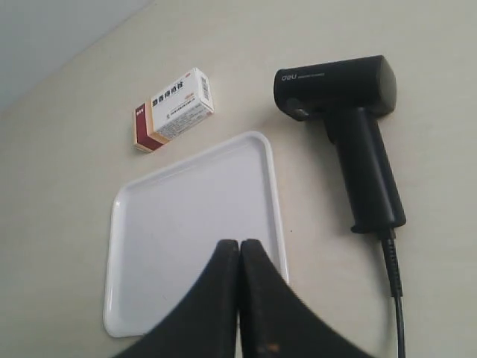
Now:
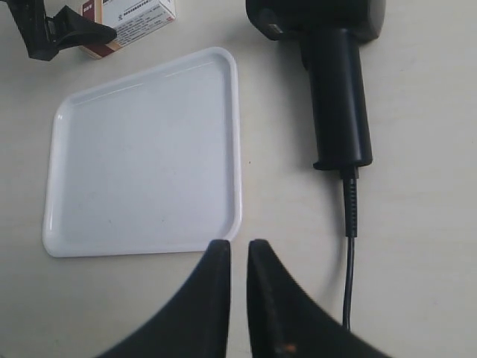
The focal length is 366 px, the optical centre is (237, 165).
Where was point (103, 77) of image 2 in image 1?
[155, 166]
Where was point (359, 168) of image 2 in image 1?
[395, 229]
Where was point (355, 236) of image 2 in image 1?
[401, 295]
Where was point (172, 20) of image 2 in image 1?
[211, 114]
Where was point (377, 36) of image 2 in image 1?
[393, 110]
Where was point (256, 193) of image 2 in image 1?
[300, 260]
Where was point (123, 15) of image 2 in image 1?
[170, 114]
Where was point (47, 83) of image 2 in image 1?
[106, 175]
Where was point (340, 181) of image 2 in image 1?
[379, 243]
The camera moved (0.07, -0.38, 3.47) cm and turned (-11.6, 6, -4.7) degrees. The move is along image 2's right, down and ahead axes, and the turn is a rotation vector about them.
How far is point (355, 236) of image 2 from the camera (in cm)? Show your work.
Same point in image 1: (401, 295)
Lens distortion: small
With the camera's turn undone = (401, 295) rotated by (11.6, -6, 4.7) degrees = (343, 223)
Shift in y = 223 − 236 = -13 px
Pixels from centre = 223 − 165 = 58 px
Depth = (focal length × move down − pixels from centre × move ahead) ÷ shift = (366 × (-0.38) − 58 × 3.47) ÷ (-13) = (-139.08 − 201.26) ÷ (-13) = -340.34 ÷ (-13) = 26.2 cm
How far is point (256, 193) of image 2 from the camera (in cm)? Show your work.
Same point in image 1: (300, 260)
Lens distortion: small
With the camera's turn undone = (300, 260) rotated by (11.6, -6, 4.7) degrees = (255, 186)
Shift in y = 186 − 193 = -7 px, too small to triangulate
Depth by eye ≈ 31.5 cm
